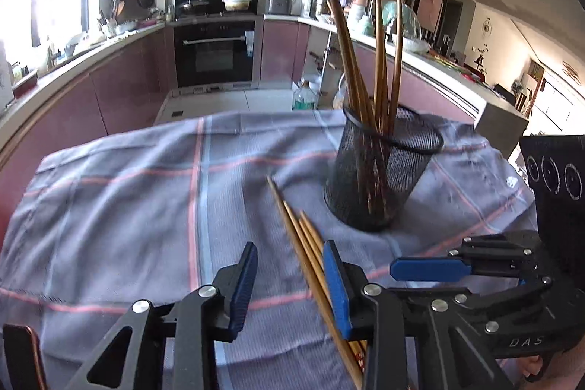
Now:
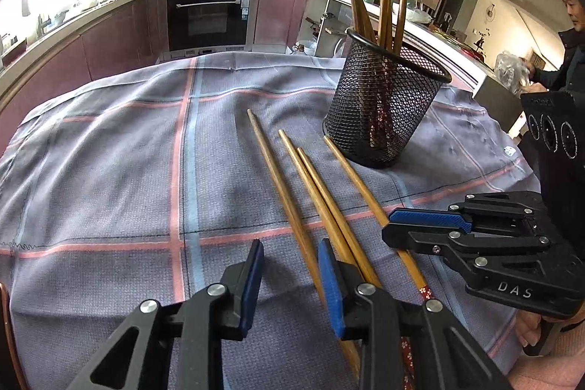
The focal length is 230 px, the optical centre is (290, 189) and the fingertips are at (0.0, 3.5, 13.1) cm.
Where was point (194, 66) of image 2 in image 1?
[202, 130]
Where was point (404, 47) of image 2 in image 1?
[400, 108]
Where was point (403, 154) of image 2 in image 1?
[401, 213]
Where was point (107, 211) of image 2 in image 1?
[133, 278]
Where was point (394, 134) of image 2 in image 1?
[390, 199]
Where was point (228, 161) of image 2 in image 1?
[238, 235]
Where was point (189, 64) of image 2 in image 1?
[197, 127]
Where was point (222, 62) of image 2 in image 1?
[228, 124]
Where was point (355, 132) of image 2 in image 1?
[353, 201]
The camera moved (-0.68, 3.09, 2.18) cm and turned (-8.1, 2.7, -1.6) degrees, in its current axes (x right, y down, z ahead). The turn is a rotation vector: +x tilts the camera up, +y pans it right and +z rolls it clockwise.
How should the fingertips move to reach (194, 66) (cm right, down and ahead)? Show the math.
In image 1: (202, 130)
Lens distortion: too large to triangulate
Depth by eye ≈ 22.9 cm
Right of the camera ≈ -11.4 cm
Down from the camera ≈ -14.7 cm
From the fingertips = (right, down, depth) − fingertips = (-11.4, -14.7, 22.9) − (0.0, 3.5, 13.1) = (-11.4, -18.2, 9.8) cm
Is that point where the fingertips would close? no
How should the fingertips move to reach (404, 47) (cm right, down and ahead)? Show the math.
In image 1: (400, 108)
Lens distortion: too large to triangulate
Depth by eye ≈ 16.5 cm
Right of the camera ≈ 10.7 cm
Down from the camera ≈ -13.3 cm
From the fingertips = (right, down, depth) − fingertips = (10.7, -13.3, 16.5) − (0.0, 3.5, 13.1) = (10.7, -16.8, 3.4) cm
Is that point where the fingertips would close? no
